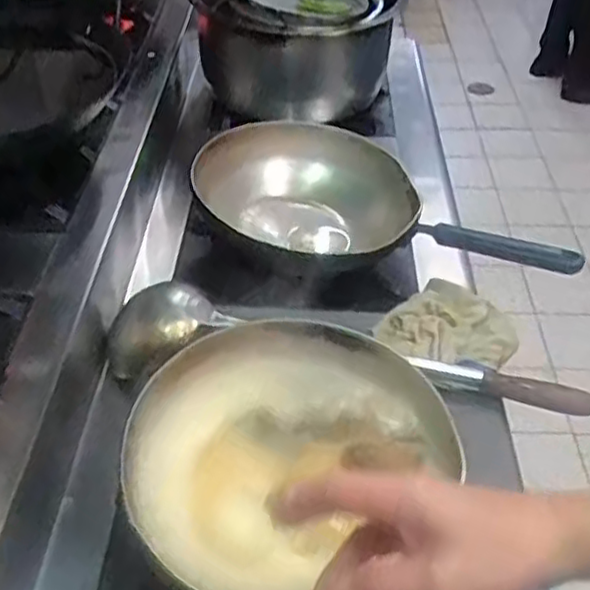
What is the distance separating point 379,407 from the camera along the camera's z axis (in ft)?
2.15

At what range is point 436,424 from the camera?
0.64 metres

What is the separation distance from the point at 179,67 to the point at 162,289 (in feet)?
1.96

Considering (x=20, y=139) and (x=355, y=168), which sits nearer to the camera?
(x=20, y=139)

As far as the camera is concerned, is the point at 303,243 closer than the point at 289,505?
No

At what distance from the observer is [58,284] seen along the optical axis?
72.2cm

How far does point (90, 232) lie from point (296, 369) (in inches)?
11.54

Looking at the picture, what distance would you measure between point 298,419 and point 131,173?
40.3 cm

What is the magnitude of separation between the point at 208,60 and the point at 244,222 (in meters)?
0.38

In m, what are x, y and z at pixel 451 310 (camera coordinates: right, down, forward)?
(0.181, 0.018, 0.814)

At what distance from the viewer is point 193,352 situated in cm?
65.5

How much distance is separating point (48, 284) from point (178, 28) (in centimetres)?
65.2

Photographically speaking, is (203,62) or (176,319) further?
(203,62)

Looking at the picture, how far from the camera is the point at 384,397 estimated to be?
657 millimetres

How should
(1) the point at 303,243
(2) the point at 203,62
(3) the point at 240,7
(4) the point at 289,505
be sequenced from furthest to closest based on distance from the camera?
(2) the point at 203,62 → (3) the point at 240,7 → (1) the point at 303,243 → (4) the point at 289,505

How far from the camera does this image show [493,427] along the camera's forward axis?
767 mm

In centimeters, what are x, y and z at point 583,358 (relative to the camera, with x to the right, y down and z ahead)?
(74.1, 16.3, 180.7)

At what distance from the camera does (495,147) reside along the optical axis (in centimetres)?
246.4

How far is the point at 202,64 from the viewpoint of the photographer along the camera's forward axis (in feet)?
3.73

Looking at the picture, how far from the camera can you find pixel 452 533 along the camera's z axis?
37.0 cm

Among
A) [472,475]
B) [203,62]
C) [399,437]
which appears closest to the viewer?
[399,437]

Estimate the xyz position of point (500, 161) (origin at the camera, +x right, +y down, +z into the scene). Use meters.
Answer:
(0.707, -0.459, 2.409)

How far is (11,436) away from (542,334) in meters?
1.56
